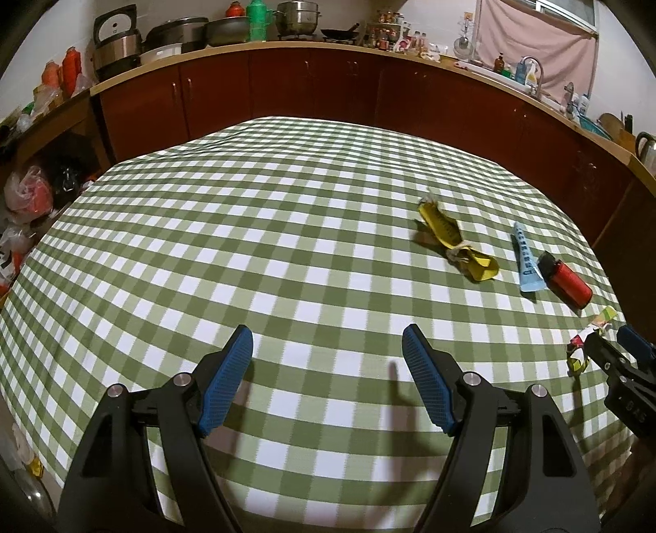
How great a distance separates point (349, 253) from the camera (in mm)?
185

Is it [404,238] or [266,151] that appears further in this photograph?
[266,151]

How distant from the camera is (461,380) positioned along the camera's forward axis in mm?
72

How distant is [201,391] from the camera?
6.8cm

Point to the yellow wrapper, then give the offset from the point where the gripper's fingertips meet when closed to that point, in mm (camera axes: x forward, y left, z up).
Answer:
(455, 242), offset (51, -100, 53)

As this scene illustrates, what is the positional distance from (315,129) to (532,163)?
156.5 centimetres

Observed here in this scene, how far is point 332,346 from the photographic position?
0.138m

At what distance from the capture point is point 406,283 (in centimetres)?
17.0

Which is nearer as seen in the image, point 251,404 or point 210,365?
point 210,365

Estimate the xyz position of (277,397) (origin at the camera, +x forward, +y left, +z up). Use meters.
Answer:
(0.117, 0.027, -0.068)

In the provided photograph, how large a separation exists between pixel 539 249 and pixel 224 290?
30.5cm

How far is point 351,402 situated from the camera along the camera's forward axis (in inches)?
4.60

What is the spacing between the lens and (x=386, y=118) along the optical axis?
170.6 cm

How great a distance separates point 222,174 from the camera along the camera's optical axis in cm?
26.0

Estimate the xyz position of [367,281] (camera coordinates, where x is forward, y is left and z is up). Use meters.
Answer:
(0.170, -0.026, -0.010)

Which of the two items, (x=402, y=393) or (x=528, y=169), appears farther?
(x=528, y=169)

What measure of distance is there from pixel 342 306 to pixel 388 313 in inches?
1.14

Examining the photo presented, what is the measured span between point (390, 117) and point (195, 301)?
6.575 feet
